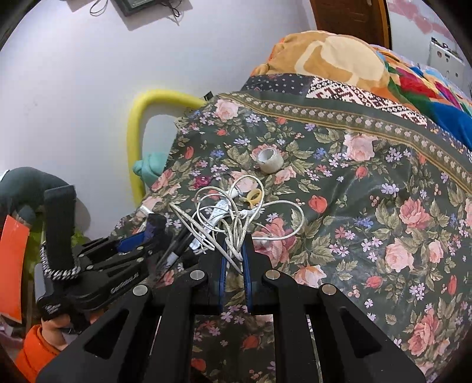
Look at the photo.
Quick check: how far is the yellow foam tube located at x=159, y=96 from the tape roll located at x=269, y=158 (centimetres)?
approx. 75.2 cm
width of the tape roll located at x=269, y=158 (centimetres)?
approx. 3.6 cm
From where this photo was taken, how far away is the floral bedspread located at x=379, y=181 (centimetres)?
approx. 18.8 cm
